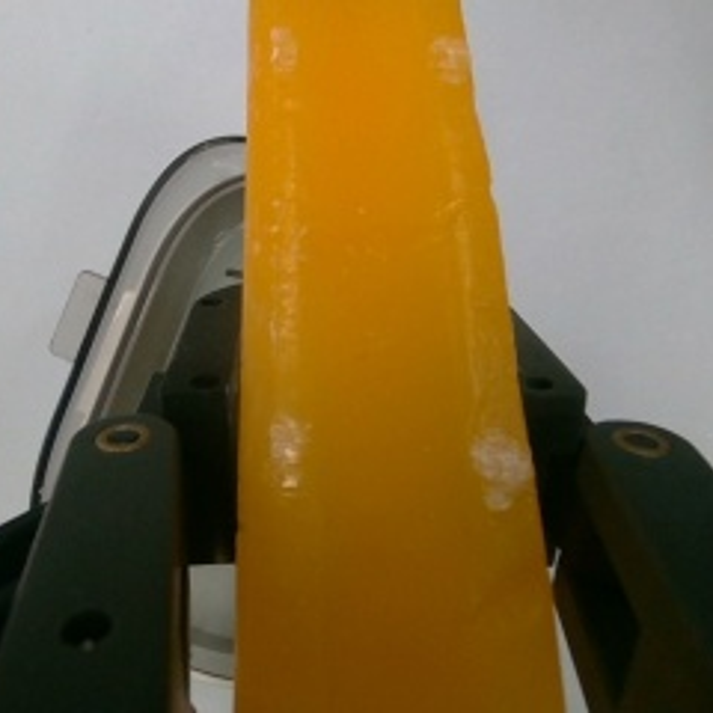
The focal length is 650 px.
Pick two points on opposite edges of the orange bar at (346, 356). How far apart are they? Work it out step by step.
True span ≈ 3.3 cm
Edge pixels: (245, 356), (512, 356)
Span in the image = 512 - 245 = 267 px
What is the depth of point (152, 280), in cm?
17.3
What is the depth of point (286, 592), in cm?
6.9
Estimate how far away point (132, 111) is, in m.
0.229
